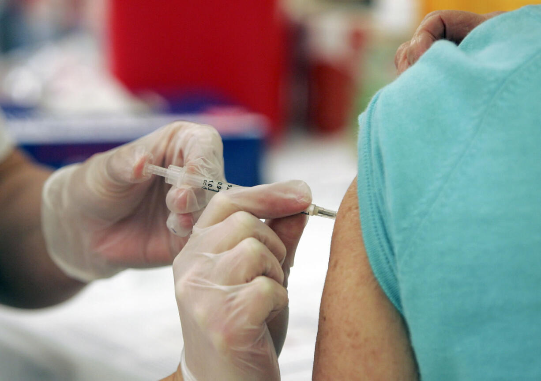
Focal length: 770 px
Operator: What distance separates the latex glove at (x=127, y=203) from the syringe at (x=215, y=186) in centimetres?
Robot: Best guess: 8.4 centimeters.
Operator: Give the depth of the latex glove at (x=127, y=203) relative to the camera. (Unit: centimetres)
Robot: Approximately 44.0 centimeters.
